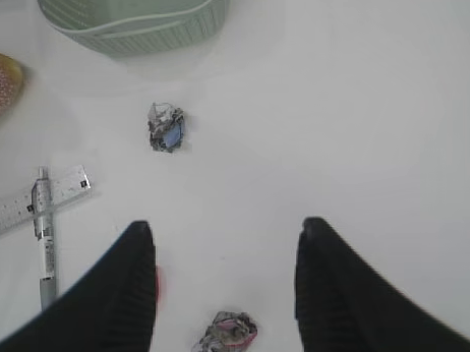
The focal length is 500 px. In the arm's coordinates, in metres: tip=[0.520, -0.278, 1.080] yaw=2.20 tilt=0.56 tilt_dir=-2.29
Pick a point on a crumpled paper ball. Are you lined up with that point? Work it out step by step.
Crumpled paper ball: pixel (225, 341)
Spot straight below the gripper: (265, 201)
Error right in the picture ≈ -0.030 m
Error up in the picture ≈ -0.103 m
Picture right, in the arm's axes = (cos(yaw), sin(yaw)) = (cos(2.20), sin(2.20)) = (-0.589, 0.808)
Picture up, in the arm's axes = (-sin(yaw), cos(yaw)) = (-0.808, -0.589)
Move = error right · picture right + error up · picture up = -0.030 · (-0.589, 0.808) + (-0.103) · (-0.808, -0.589) = (0.101, 0.036) m
Target = tip + move = (0.520, -0.278) + (0.101, 0.036) = (0.621, -0.242) m
Length of the move = √(0.101² + 0.036²) = 0.107 m
Lined up (within 0.02 m)? 0.107 ≥ 0.02, so no
